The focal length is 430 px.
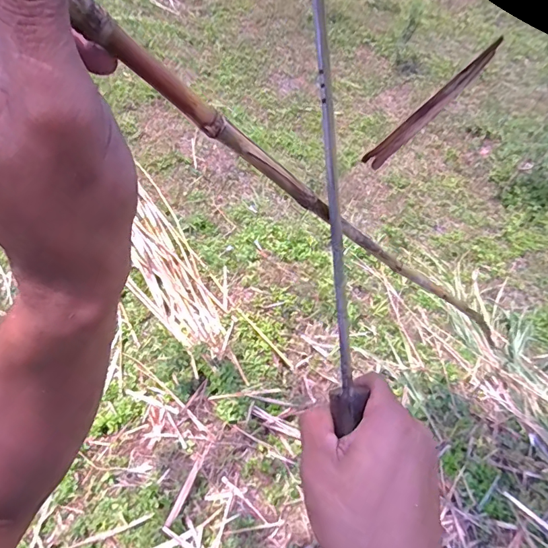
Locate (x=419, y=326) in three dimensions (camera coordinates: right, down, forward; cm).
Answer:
(84.5, 30.6, 250.0)

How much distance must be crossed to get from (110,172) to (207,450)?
5.249ft

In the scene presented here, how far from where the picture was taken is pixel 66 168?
0.129 meters

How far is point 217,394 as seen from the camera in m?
1.796

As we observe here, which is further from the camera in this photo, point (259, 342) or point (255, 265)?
point (255, 265)

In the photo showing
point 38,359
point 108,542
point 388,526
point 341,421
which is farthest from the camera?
point 108,542

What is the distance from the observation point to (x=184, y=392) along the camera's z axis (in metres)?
1.825

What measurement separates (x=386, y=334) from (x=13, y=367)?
2116mm

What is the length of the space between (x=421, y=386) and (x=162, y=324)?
1.269 meters

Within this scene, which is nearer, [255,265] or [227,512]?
[227,512]

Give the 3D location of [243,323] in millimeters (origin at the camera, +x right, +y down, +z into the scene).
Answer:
(-144, 232, 2020)

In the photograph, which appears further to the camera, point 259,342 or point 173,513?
point 259,342

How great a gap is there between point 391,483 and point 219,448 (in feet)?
4.798

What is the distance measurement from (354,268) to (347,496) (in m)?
2.404

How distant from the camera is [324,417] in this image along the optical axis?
0.899 ft

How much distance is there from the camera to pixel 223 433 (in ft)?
5.346

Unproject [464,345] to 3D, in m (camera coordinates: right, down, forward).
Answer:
(1.198, 0.450, 2.706)

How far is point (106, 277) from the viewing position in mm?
164

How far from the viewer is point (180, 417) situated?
172.2cm

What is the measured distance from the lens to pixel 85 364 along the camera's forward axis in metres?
0.224

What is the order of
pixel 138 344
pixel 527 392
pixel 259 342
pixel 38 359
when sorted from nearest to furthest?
pixel 38 359, pixel 259 342, pixel 138 344, pixel 527 392

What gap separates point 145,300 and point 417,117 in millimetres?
2296

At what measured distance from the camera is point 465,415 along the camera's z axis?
1819mm
